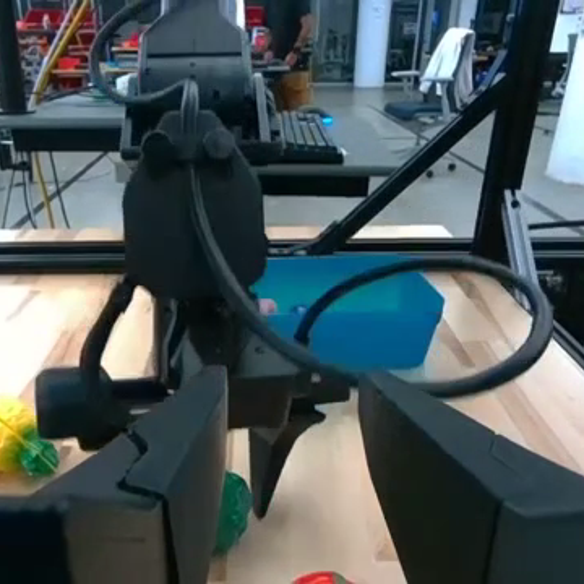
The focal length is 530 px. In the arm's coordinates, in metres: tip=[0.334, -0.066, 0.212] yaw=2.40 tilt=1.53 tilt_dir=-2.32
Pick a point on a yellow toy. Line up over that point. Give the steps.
Yellow toy: at (8, 430)
Where the gripper would land: below the picture
Gap right in the picture ≈ -0.196 m
Gap up in the picture ≈ 0.256 m
Picture right, in the arm's axes = (cos(yaw), sin(yaw)) = (cos(2.40), sin(2.40)) = (-0.737, 0.675)
Picture up, in the arm's axes = (-sin(yaw), cos(yaw)) = (-0.675, -0.737)
Move = gap right × picture right + gap up × picture up = -0.196 × (-0.737, 0.675) + 0.256 × (-0.675, -0.737) = (-0.028, -0.321) m
New position = tip + move = (0.334, -0.066) + (-0.028, -0.321) = (0.306, -0.387) m
Length of the move = √((-0.028)² + (-0.321)²) = 0.322 m
Lined up already (within 0.02 m)? 0.322 ≥ 0.02, so no
